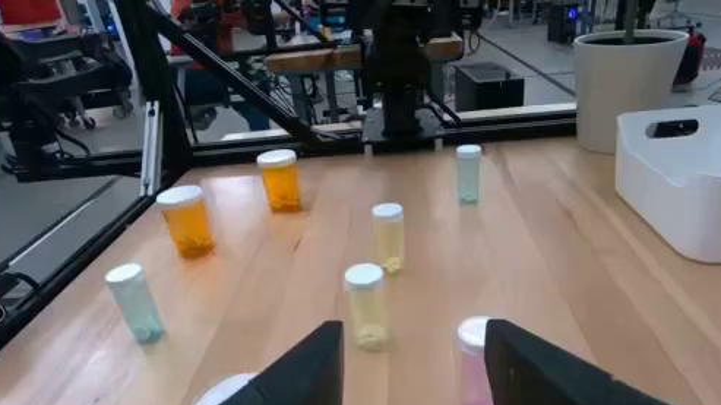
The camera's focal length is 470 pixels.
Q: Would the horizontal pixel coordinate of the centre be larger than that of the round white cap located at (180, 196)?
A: yes
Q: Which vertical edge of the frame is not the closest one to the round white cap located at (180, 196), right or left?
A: right
